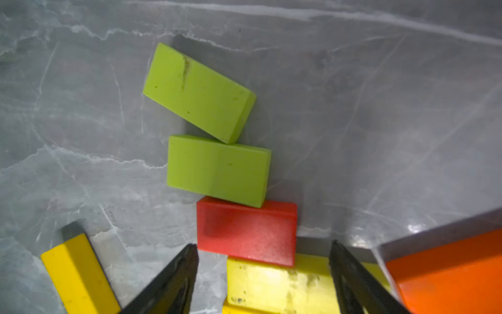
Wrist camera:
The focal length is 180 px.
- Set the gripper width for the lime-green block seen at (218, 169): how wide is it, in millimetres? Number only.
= 31
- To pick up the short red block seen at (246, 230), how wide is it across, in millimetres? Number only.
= 30
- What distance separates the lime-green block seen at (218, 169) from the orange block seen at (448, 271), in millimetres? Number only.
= 124
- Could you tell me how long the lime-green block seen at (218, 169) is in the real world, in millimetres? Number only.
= 62
